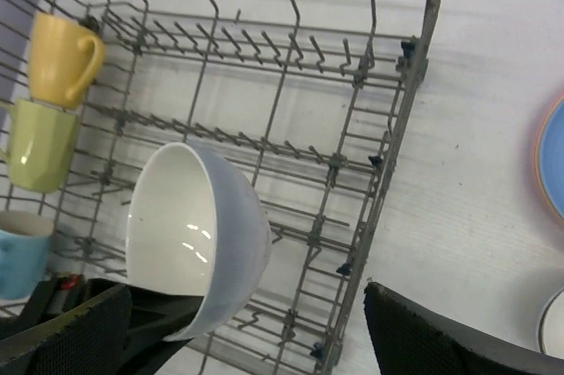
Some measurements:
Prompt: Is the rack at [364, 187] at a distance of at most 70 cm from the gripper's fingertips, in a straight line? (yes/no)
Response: yes

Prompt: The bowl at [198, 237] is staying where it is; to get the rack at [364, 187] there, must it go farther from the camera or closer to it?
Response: closer

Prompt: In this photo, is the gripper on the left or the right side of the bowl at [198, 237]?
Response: right

